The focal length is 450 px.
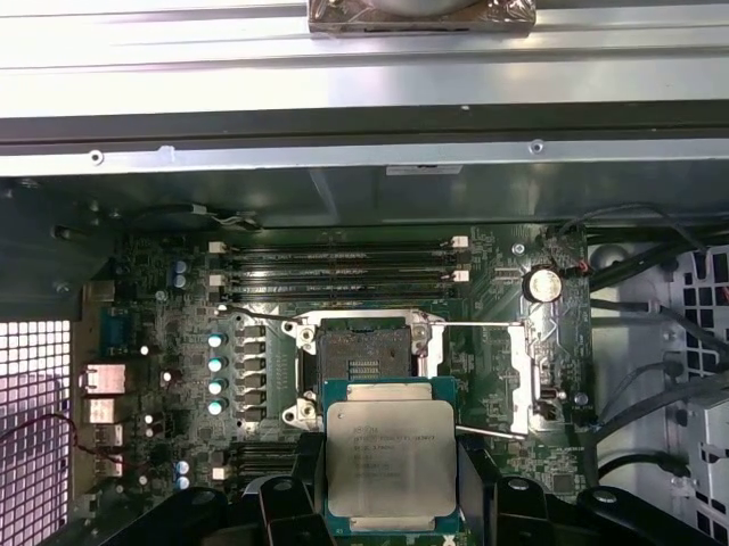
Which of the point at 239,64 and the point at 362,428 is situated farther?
the point at 239,64

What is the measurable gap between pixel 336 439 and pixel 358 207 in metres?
0.130

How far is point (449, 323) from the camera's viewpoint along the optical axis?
280 millimetres

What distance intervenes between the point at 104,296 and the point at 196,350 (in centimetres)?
6.3

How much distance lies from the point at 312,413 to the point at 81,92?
27.3 centimetres

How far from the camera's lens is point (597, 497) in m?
0.102

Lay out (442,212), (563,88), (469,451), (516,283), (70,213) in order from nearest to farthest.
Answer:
(469,451), (70,213), (442,212), (516,283), (563,88)

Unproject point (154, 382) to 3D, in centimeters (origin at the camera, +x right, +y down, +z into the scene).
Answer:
(-13.1, 6.6, 28.5)

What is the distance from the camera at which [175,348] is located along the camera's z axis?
0.286m

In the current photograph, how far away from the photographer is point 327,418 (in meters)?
0.151

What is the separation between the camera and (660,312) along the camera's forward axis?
0.292 meters

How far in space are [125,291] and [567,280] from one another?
11.06 inches

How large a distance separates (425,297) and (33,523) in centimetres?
23.8

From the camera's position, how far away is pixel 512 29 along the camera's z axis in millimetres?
307

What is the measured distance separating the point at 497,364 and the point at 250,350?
0.154 metres

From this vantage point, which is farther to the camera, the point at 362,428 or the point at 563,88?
the point at 563,88

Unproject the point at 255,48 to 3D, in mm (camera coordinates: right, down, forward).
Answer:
(-74, -161, 315)

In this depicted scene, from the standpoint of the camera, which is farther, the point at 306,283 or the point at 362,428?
the point at 306,283

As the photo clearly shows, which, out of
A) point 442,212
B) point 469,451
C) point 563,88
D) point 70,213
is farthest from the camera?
point 563,88

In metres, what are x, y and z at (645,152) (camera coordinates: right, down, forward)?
(0.088, -0.039, 0.139)

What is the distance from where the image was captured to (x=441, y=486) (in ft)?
0.481

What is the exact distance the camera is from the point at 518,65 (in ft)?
1.020

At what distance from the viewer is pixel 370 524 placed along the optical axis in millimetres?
147
